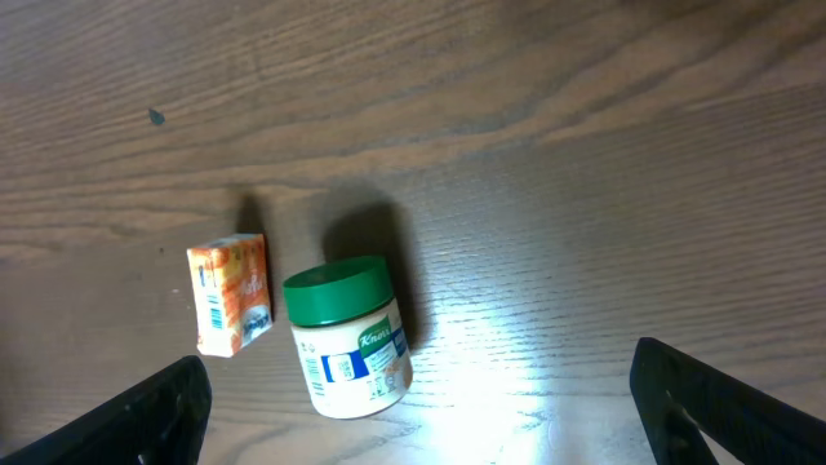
Would the jar be too far away for the gripper fingertips to reach if they can move at most 3.3 inches in a straight line?
yes

OK, so which way does the orange packet need to be slid to line up with the gripper, left or right in this view?
right

Would advancing the gripper 10 inches along its pointing direction leave the fingertips short of the point level with the orange packet?
no

